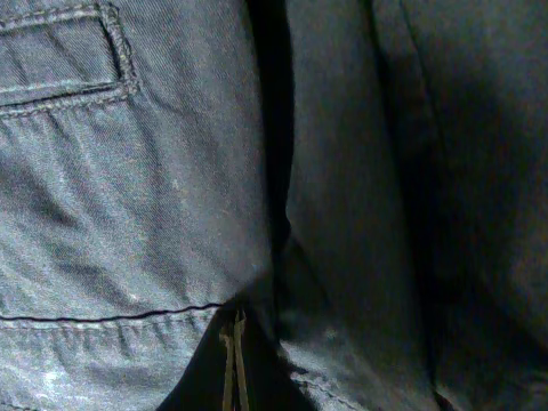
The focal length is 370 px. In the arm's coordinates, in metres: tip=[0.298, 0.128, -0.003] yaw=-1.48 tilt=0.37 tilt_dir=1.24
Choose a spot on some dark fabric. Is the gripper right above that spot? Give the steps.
Dark fabric: pixel (41, 182)
Spot straight below the gripper: (244, 317)
Offset right in the picture ≈ -0.063 m
Offset up in the picture ≈ 0.035 m
Picture right, in the arm's axes = (cos(yaw), sin(yaw)) = (cos(-1.48), sin(-1.48)) = (0.091, -0.996)
Picture up, in the arm's axes = (-sin(yaw), cos(yaw)) = (0.996, 0.091)
Move = offset right * picture right + offset up * picture up = -0.063 * (0.091, -0.996) + 0.035 * (0.996, 0.091) = (0.029, 0.066) m
Goal = tip + move = (0.298, 0.128) + (0.029, 0.066) = (0.327, 0.194) m
Distance to move = sqrt(0.029^2 + 0.066^2) = 0.072 m
Lined up (within 0.02 m)? 0.072 >= 0.02, so no
